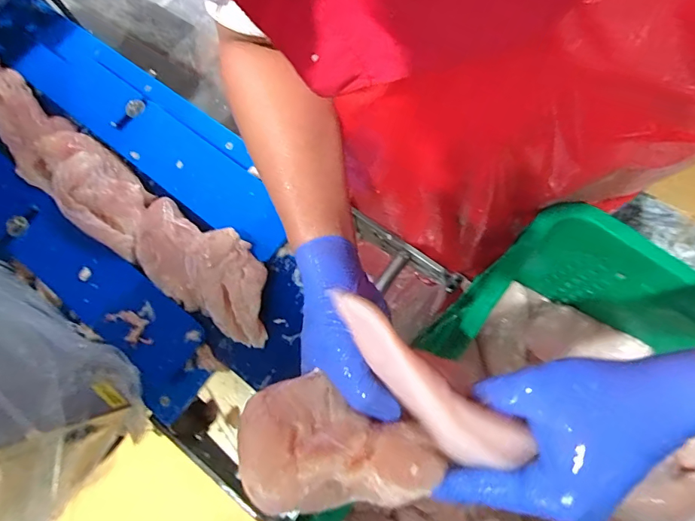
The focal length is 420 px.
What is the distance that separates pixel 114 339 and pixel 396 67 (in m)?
0.452

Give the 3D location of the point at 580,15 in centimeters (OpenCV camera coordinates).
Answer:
(10.2, -10.7, 18.3)

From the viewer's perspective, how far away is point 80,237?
1.827ft

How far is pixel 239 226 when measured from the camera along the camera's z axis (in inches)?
21.57

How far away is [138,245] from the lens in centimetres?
53.6

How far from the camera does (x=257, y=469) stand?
218mm

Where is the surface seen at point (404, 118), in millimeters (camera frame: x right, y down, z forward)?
(44, -109, 320)

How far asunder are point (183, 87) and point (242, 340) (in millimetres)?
1362

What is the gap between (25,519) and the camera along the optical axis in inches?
14.08

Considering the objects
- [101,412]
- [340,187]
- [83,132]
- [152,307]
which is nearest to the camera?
[340,187]

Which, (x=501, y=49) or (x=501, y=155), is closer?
(x=501, y=49)

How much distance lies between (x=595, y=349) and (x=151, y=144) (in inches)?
25.57

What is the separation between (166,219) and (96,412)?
247 millimetres

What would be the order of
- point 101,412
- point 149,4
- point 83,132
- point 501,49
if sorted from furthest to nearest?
1. point 149,4
2. point 83,132
3. point 101,412
4. point 501,49

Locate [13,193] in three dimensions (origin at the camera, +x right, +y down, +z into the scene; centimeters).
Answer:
(-46.3, -9.3, 56.9)

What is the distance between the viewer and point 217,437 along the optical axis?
1.992 ft

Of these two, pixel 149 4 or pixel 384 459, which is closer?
pixel 384 459

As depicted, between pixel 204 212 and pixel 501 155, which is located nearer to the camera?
pixel 501 155

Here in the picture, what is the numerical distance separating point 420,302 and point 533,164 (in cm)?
31.0

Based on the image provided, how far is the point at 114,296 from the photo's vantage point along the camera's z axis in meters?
0.529

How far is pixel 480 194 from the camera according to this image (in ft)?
1.229

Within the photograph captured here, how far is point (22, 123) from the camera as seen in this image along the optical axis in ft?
1.938

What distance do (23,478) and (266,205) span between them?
373mm
